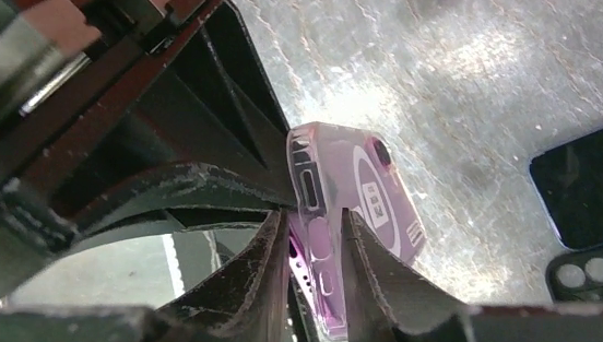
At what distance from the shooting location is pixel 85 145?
7.5 centimetres

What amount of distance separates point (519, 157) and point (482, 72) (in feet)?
0.223

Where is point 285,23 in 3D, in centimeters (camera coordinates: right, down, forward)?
(-1.3, -13.3, 42.2)

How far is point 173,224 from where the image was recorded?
128 mm

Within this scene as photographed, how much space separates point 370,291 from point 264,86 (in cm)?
8.8

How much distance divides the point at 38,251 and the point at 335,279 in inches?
3.91

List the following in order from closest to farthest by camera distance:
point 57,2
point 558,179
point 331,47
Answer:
1. point 57,2
2. point 558,179
3. point 331,47

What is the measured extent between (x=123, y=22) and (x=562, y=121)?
30.5cm

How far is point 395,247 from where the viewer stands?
212 mm

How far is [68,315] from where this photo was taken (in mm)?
36

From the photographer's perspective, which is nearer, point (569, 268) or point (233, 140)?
point (233, 140)

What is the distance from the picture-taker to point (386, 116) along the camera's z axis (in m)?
0.377

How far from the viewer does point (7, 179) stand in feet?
0.206

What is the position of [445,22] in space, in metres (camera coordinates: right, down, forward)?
(0.110, -0.113, 0.352)

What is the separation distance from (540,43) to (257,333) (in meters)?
0.330

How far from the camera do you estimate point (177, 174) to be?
3.73 inches

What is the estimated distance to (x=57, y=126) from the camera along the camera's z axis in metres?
0.072

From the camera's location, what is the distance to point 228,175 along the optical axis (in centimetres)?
11.6

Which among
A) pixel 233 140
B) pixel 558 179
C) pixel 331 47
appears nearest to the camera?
pixel 233 140

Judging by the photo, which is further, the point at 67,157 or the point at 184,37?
the point at 184,37

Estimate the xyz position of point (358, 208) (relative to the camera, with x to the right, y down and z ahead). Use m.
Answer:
(0.023, 0.014, 0.184)

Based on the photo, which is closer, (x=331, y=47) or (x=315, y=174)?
(x=315, y=174)

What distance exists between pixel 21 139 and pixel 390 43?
1.120 feet
